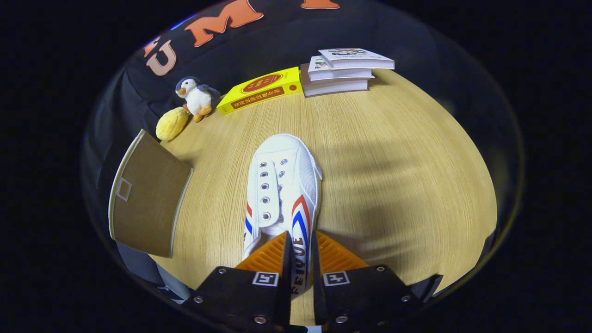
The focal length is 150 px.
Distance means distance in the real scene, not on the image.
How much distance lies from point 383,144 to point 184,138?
1.937 ft

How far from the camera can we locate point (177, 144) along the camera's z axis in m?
0.407

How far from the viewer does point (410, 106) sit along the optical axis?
23.1 cm

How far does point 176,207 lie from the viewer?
230mm

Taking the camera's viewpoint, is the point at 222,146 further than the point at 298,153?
Yes

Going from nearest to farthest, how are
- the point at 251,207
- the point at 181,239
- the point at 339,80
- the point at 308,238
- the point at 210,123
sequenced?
1. the point at 308,238
2. the point at 251,207
3. the point at 181,239
4. the point at 339,80
5. the point at 210,123

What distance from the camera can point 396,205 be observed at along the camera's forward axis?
14.9 cm

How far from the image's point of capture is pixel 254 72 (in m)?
0.523

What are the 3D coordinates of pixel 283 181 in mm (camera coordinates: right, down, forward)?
(-18, 11, 161)

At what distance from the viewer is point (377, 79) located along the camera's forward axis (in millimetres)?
321

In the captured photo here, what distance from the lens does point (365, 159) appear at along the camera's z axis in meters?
0.195

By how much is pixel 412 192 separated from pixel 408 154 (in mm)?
67

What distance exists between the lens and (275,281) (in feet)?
0.200

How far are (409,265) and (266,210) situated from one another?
0.577 feet

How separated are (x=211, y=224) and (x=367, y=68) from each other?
1.521 ft

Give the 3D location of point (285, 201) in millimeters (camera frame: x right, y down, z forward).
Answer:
(-16, 34, 149)

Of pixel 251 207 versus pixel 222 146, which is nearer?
pixel 251 207

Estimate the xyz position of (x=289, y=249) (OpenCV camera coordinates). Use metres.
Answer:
(-0.010, 0.074, 0.112)

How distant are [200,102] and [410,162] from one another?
62.0 cm

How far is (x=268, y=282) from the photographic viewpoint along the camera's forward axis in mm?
60

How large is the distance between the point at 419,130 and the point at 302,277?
296 mm

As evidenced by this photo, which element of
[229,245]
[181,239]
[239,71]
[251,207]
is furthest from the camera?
[239,71]

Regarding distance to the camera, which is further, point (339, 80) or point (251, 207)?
point (339, 80)
